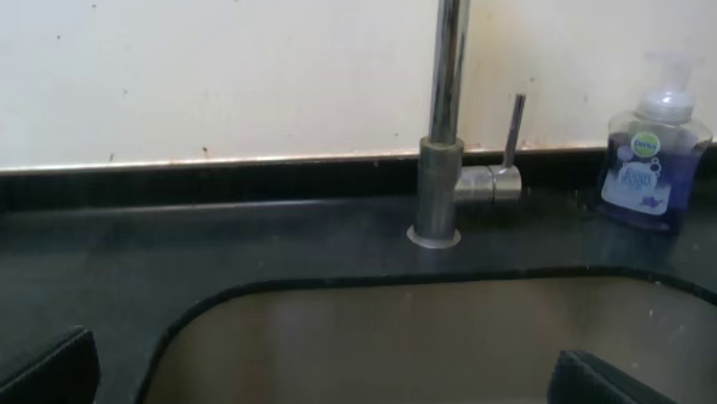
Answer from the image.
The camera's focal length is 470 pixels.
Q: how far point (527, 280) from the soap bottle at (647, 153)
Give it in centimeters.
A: 16.0
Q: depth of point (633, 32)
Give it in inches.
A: 18.0
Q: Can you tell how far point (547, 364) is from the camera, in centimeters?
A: 37.0
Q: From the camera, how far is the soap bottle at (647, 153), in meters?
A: 0.418
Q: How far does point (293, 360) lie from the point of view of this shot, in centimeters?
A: 35.3
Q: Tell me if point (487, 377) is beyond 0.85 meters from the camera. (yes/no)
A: no
